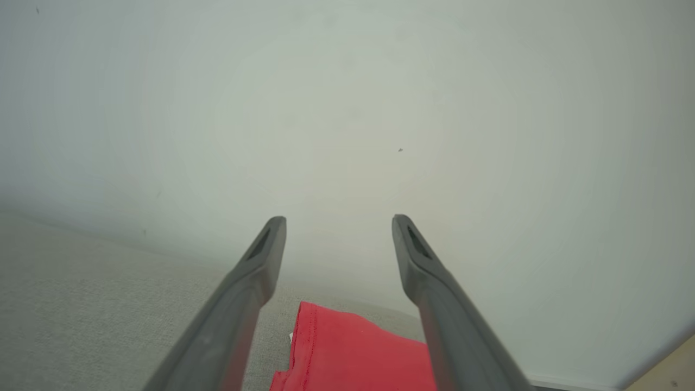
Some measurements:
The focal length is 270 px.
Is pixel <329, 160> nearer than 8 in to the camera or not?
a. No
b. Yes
a
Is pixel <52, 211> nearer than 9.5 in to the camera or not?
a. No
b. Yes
a
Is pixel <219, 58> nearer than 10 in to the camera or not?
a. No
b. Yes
a
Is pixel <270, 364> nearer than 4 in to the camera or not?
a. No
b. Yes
a
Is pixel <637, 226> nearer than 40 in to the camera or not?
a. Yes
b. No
a
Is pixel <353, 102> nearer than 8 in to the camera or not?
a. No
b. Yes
a
